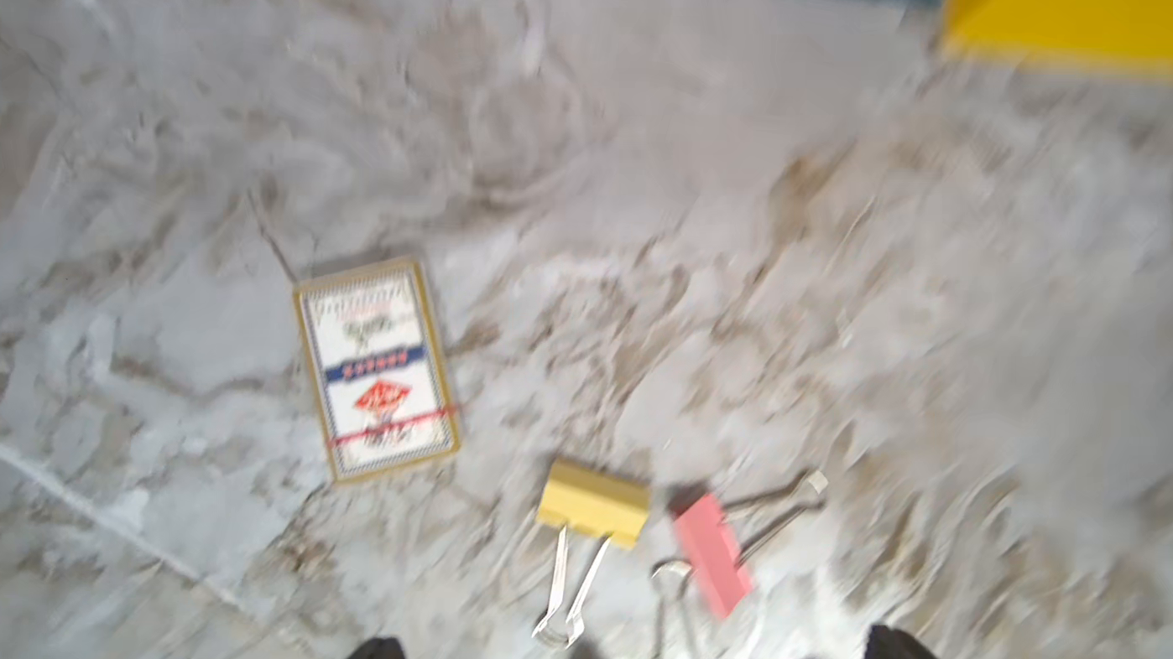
1. Could you tell me whether the card box at (378, 367) would fit into a gap 2.6 cm wide?
A) No
B) Yes
A) No
2. What size is the card box at (378, 367) along its longest edge?
A) 9 cm
B) 17 cm
C) 33 cm
D) 63 cm
A) 9 cm
3. depth from camera for the card box at (378, 367)
A) 27 cm
B) 44 cm
C) 71 cm
D) 16 cm
A) 27 cm
